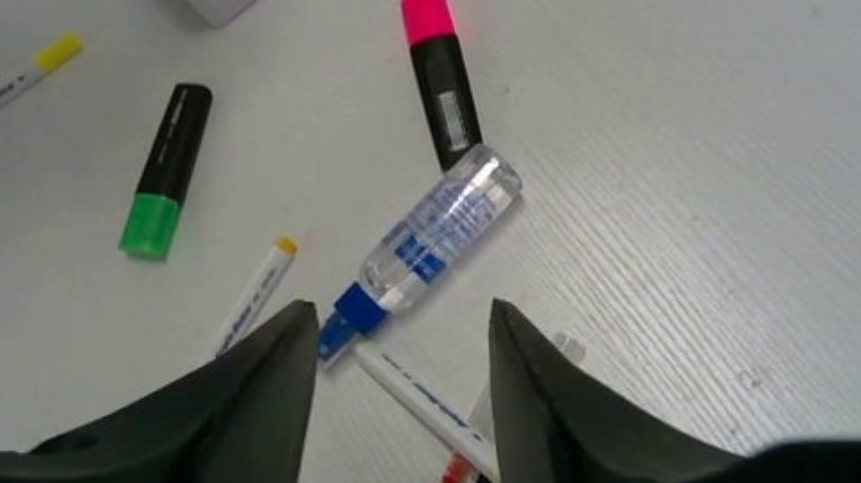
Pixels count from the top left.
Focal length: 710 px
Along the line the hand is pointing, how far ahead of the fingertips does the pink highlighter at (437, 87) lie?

I'd say 21 cm.

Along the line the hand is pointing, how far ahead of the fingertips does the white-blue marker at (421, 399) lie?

I'd say 7 cm.

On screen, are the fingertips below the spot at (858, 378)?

No.

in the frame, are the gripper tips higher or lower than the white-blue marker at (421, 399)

In the frame, the gripper tips appear higher than the white-blue marker at (421, 399).

